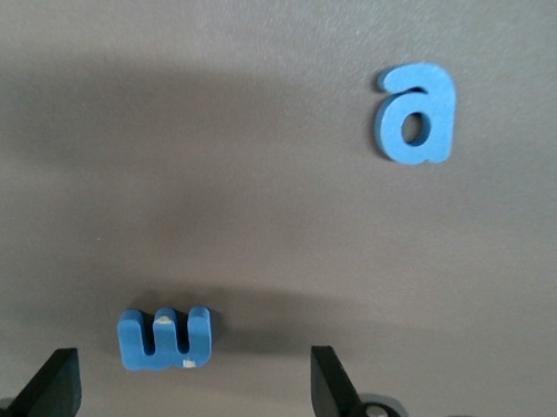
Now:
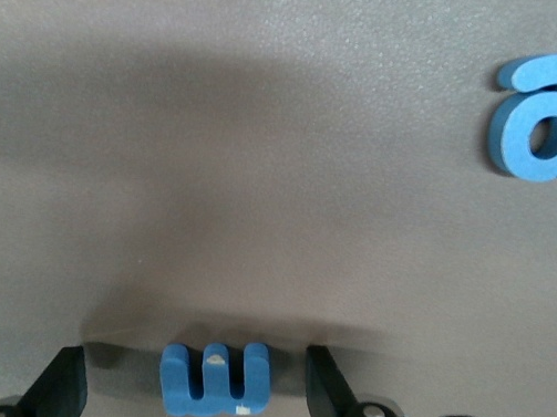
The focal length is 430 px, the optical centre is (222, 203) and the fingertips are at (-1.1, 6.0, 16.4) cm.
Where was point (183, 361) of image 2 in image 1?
[138, 323]
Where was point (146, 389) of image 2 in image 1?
[108, 348]
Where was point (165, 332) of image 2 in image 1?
[123, 298]
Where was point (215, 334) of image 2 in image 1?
[165, 299]
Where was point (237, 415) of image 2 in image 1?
[184, 367]
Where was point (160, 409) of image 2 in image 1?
[119, 365]
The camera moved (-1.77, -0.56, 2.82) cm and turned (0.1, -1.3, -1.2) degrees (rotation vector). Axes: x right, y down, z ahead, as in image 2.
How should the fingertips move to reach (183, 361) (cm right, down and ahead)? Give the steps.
Match in image 1: (138, 323)
Lens distortion: small
Without the rotation = (138, 323) rotated by (-0.1, 1.3, 1.2) degrees = (146, 322)
Disparity in y = 322 − 361 = -39 px
Pixels from centre = 322 − 203 = 119 px
Depth = (focal length × move down − pixels from centre × move ahead) / disparity = (430 × (-0.56) − 119 × 2.82) / (-39) = (-240.8 − 335.58) / (-39) = -576.38 / (-39) = 14.8 cm
Right of the camera = (x − centre x) × depth / focal length = (183 − 222) × 14.8 / 430 = -1.3 cm
Down from the camera = (y − centre y) × depth / focal length = (361 − 203) × 14.8 / 430 = 5.4 cm
Offset = (right, down, depth) − fingertips = (-1.3, 5.4, 14.8) − (-1.1, 6.0, 16.4) = (-0.2, -0.6, -1.6) cm
If I closed now, would that point be between the fingertips? yes
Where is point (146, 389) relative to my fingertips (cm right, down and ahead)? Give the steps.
Match in image 1: (108, 348)
Lens distortion: small
Without the rotation = (108, 348) rotated by (-0.1, 1.3, 1.2) degrees = (115, 346)
Disparity in y = 346 − 389 = -43 px
Pixels from centre = 346 − 203 = 143 px
Depth = (focal length × move down − pixels from centre × move ahead) / disparity = (430 × (-0.56) − 143 × 2.82) / (-43) = (-240.8 − 403.26) / (-43) = -644.06 / (-43) = 15.0 cm
Right of the camera = (x − centre x) × depth / focal length = (146 − 222) × 15.0 / 430 = -2.7 cm
Down from the camera = (y − centre y) × depth / focal length = (389 − 203) × 15.0 / 430 = 6.5 cm
Offset = (right, down, depth) − fingertips = (-2.7, 6.5, 15.0) − (-1.1, 6.0, 16.4) = (-1.6, 0.5, -1.4) cm
If I closed now, would that point be between the fingertips? yes
